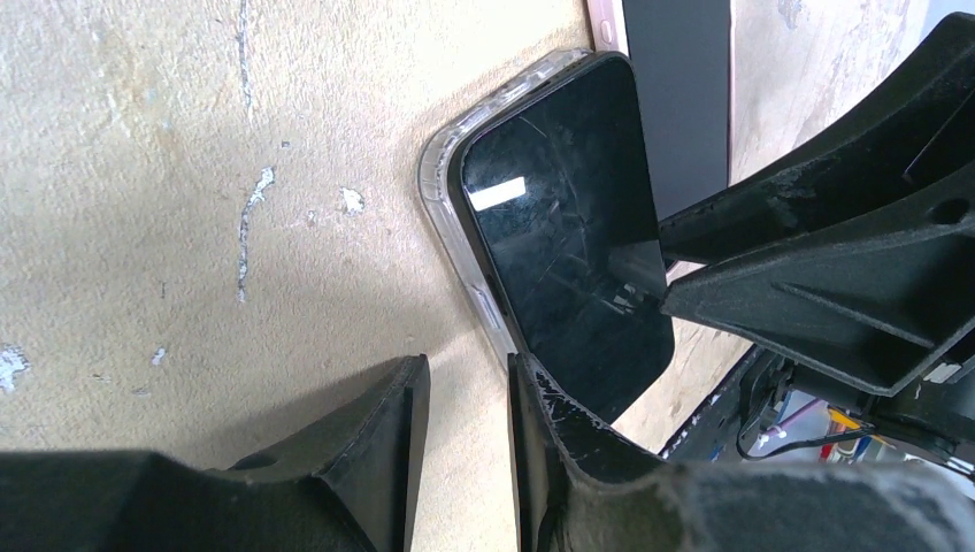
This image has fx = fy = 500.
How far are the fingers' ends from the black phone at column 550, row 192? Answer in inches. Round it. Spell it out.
two inches
